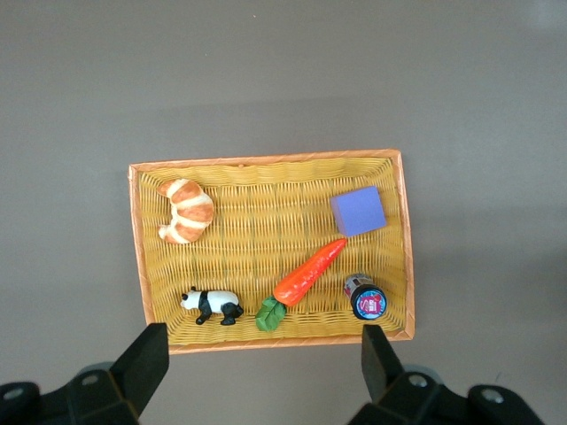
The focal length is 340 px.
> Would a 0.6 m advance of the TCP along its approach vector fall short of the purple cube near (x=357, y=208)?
no
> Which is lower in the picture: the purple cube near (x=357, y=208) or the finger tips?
the finger tips
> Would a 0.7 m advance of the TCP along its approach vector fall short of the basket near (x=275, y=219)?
no
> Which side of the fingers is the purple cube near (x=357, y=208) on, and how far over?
112 mm right
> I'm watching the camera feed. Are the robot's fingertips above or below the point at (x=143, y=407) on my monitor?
above
